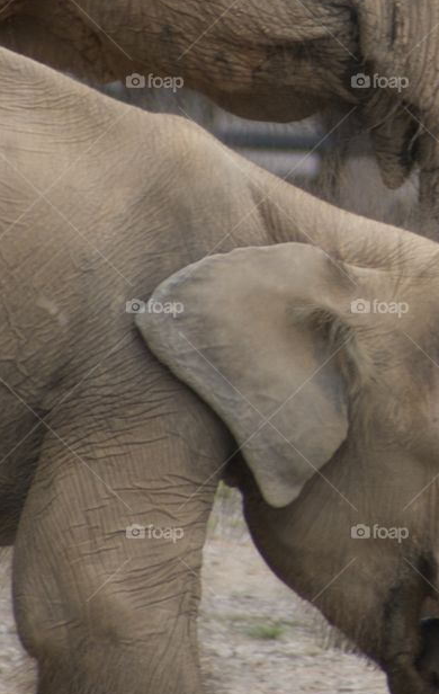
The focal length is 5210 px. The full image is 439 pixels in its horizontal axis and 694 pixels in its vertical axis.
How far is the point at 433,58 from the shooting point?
8.26 meters

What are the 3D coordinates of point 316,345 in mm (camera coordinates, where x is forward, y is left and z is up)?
(7079, -132, 2)

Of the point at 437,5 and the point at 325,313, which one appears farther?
the point at 437,5

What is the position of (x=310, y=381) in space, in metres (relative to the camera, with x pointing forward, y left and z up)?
(7.04, -0.12, -0.05)

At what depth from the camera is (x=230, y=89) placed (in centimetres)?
843

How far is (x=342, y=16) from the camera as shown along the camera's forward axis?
27.2 ft

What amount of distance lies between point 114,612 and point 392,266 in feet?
2.65

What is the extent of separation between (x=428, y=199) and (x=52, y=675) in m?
1.69

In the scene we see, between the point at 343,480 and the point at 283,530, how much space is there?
12 cm

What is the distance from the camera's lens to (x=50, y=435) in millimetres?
6968

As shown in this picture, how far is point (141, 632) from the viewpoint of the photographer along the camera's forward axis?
674 centimetres

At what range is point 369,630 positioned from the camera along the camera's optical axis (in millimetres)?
7344

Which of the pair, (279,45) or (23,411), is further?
(279,45)

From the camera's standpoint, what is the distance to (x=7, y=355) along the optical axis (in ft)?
22.8

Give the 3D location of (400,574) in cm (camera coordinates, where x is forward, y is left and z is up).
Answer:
(728, -25, -32)

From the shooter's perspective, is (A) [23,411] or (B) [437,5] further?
(B) [437,5]

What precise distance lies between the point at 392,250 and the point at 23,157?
62 cm

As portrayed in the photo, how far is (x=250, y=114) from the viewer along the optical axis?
8549mm

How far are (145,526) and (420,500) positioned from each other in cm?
53

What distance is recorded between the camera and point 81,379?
22.8ft

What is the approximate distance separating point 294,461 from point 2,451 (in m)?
0.40
